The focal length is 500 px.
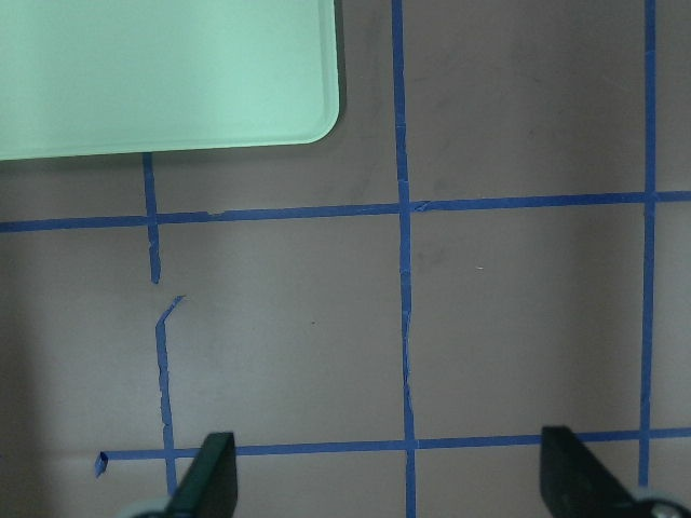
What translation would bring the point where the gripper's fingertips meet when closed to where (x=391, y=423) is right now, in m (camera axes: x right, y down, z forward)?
(0.033, 0.110, 0.355)

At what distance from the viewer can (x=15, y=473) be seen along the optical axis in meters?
0.524

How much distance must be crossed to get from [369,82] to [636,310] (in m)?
0.347

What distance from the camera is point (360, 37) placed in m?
0.471

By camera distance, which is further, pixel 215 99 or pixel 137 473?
pixel 137 473

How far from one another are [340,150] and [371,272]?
0.403 ft

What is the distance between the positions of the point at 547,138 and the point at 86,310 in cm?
48.4

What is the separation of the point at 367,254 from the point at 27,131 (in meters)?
0.348

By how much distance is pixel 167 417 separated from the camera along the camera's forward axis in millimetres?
516

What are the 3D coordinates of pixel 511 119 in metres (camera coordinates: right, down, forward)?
(0.157, -0.135, 0.480)

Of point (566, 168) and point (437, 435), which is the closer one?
point (566, 168)

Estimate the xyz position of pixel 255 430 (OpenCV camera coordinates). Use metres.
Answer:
(-0.094, 0.175, 0.517)

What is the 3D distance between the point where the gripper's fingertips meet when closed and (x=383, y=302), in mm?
342

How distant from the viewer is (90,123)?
47.9 centimetres

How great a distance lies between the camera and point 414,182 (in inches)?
19.17

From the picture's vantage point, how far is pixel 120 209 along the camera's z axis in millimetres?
491

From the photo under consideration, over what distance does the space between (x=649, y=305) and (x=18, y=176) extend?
63.6 centimetres

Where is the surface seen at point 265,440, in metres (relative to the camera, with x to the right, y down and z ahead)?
(-0.085, 0.187, 0.518)

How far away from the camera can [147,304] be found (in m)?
0.502

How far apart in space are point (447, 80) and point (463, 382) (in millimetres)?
298

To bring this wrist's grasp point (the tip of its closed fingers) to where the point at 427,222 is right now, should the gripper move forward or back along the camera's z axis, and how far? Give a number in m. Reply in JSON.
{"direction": "forward", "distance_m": 0.331}

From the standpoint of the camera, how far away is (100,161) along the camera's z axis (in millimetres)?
485

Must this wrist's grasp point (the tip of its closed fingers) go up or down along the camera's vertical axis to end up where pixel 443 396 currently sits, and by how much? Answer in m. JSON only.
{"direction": "down", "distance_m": 0.081}

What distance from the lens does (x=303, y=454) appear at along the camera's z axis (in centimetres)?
52.0
